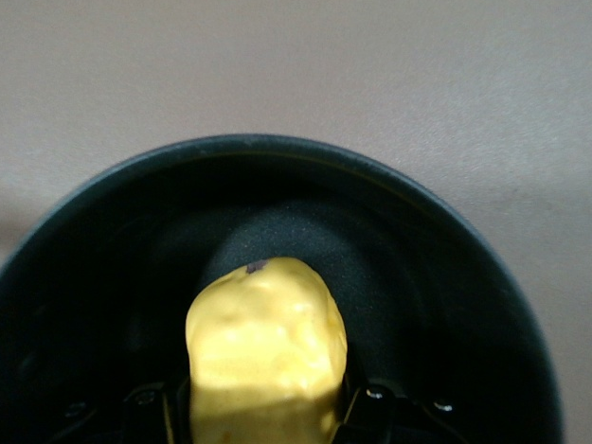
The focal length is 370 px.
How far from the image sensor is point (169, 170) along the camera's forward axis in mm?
104

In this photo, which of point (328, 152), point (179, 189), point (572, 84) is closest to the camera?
point (328, 152)

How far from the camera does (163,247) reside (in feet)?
0.578

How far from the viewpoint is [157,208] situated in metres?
0.149

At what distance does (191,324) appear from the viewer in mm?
124

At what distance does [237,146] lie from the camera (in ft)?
0.315

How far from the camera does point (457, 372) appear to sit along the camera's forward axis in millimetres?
151

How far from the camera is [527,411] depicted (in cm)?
10.2

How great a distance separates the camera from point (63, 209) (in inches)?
3.87

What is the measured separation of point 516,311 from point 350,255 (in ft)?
0.295

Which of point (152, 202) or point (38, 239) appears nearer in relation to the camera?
point (38, 239)

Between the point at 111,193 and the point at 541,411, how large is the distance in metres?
0.133

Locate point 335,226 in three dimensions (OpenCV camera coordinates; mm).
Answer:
(19, 2, 179)

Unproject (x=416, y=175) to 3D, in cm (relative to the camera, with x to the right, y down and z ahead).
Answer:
(5.9, -2.3, 18.0)

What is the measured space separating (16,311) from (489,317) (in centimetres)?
14.4

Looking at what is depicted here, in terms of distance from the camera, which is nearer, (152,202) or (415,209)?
(415,209)

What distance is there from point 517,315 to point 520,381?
23mm
